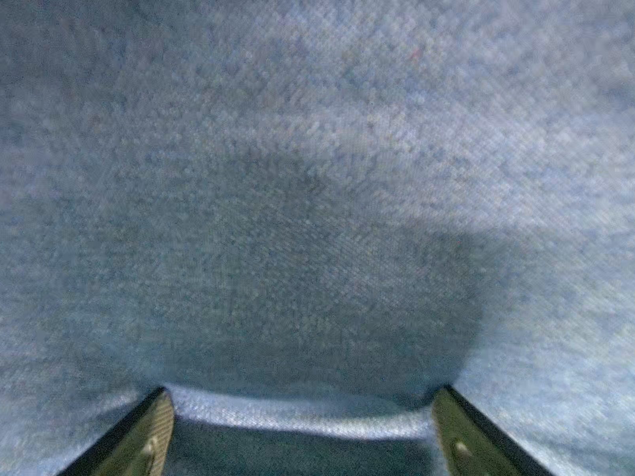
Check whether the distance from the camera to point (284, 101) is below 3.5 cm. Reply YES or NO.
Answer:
NO
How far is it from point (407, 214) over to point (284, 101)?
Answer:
4.2 cm
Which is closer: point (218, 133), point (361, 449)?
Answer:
point (218, 133)
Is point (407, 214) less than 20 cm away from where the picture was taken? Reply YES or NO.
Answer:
YES
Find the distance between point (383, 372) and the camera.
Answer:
9.2 cm
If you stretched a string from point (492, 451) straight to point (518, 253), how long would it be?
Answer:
4.8 cm
